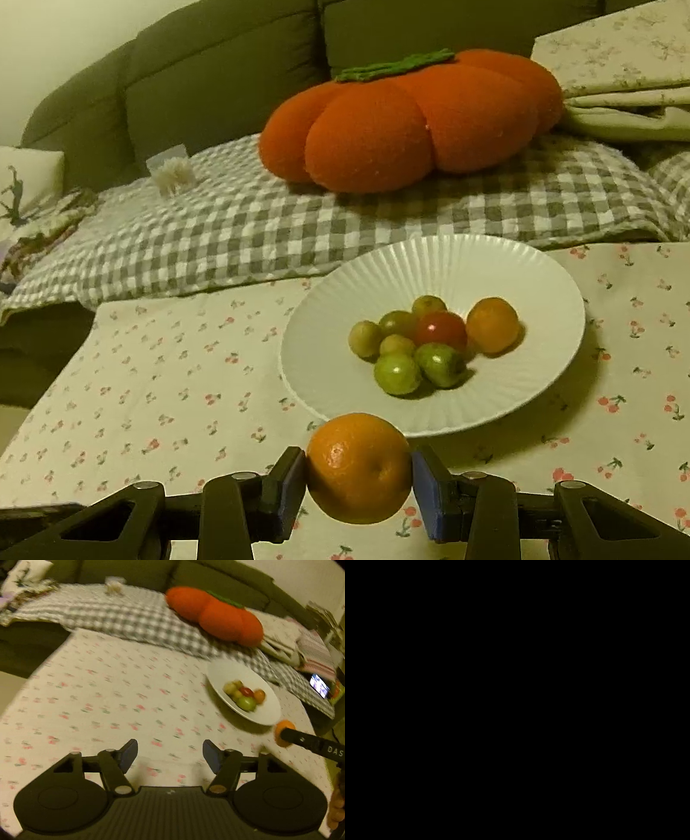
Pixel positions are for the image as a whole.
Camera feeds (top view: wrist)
If I drew a straight line from the orange pumpkin cushion at x=408, y=125 to the red fruit at x=441, y=329, how long would it be? Reply in plain English. They're about 20.6 centimetres apart.
Can you see whether the red fruit at x=441, y=329 or the grey checked blanket at x=360, y=215 is farther from the camera? Reply in plain English. The grey checked blanket is the farther one.
What's the z-distance of the white ribbed plate at x=535, y=294 from the camera? Reply in plain English. Its depth is about 30.7 centimetres.
Estimate the camera's range to the orange pumpkin cushion at x=408, y=125. Reply in plain English. That's 40.0 centimetres.
Is it the case that the surface at x=278, y=126 lies farther from the camera than the surface at x=232, y=468? (Y/N) Y.
What distance is the small orange at x=493, y=325 from the camera at? Reply in plain English. About 27.8 centimetres from the camera.
Quick one: depth of the surface at x=508, y=30? Reply in plain English. Around 72.3 centimetres.
